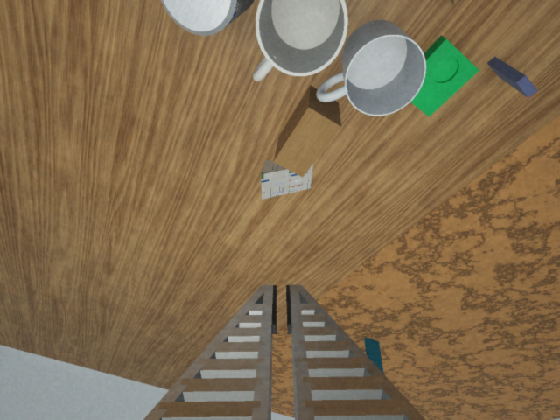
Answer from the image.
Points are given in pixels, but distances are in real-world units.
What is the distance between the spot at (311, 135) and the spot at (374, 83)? 11 centimeters
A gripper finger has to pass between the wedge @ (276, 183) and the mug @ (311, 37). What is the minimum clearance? 14 centimeters
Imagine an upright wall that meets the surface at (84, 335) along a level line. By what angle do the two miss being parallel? 90°
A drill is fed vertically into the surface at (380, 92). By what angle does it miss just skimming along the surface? 2°
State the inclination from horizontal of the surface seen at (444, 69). 0°
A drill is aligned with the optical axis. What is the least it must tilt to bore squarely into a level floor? 42°
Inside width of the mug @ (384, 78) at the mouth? 8 centimeters
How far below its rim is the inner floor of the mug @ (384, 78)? 8 centimeters
